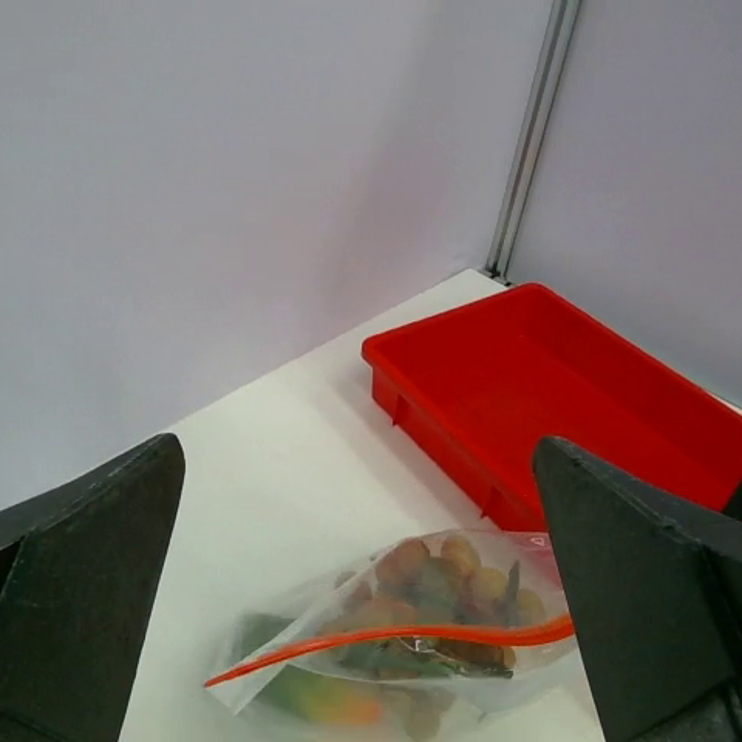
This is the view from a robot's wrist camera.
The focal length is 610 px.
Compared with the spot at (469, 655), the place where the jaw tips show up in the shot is higher.
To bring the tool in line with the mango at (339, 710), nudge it left.
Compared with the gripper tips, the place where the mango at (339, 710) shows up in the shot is lower.
